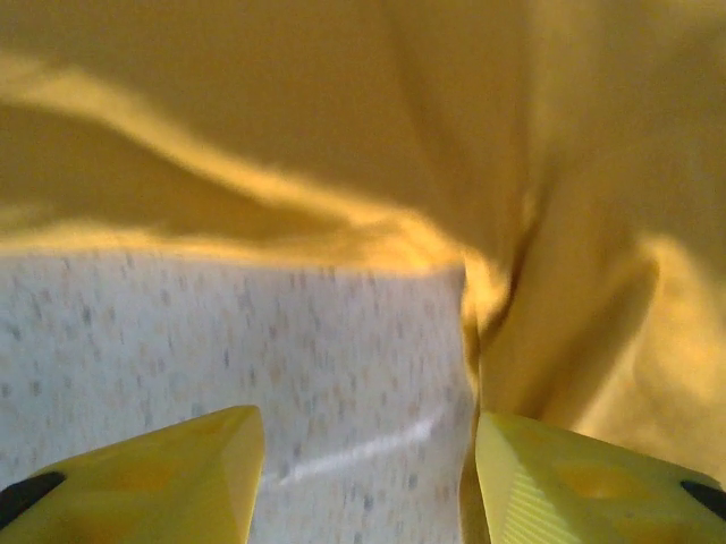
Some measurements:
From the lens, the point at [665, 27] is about 16.1cm away.
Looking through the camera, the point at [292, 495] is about 14.4cm away.
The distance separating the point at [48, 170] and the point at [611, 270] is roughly 18.2cm.
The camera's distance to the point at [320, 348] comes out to 14.6cm.
